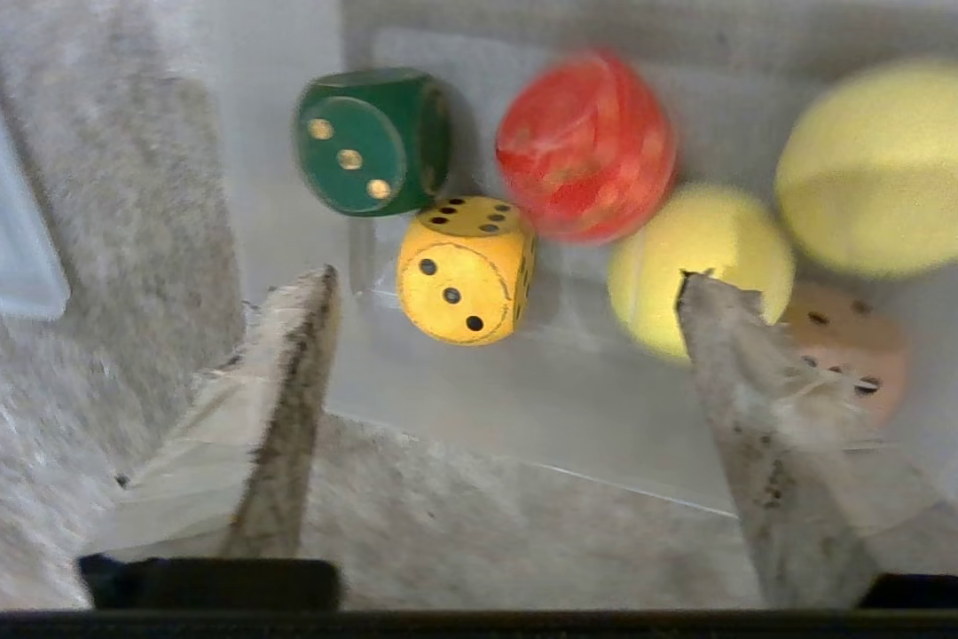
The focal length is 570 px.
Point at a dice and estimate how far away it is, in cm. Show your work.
Pixel: (372, 114)
Opposite edges: (296, 151), (450, 134)
Size in pixels = sqrt((450 - 296)^2 + (151 - 134)^2) = 155 px
Physical size ≈ 5.8 cm
Distance from the camera = focal length * physical size / size in pixels = 570 * 5.8 / 155 = 21.3 cm
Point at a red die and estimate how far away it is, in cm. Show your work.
Pixel: (585, 134)
Opposite edges: (543, 75), (631, 230)
Size in pixels = sqrt((631 - 543)^2 + (230 - 75)^2) = 178 px
Physical size ≈ 5.5 cm
Distance from the camera = focal length * physical size / size in pixels = 570 * 5.5 / 178 = 17.6 cm
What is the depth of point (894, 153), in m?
0.154
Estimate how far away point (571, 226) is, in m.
0.181
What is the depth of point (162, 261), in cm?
33.9
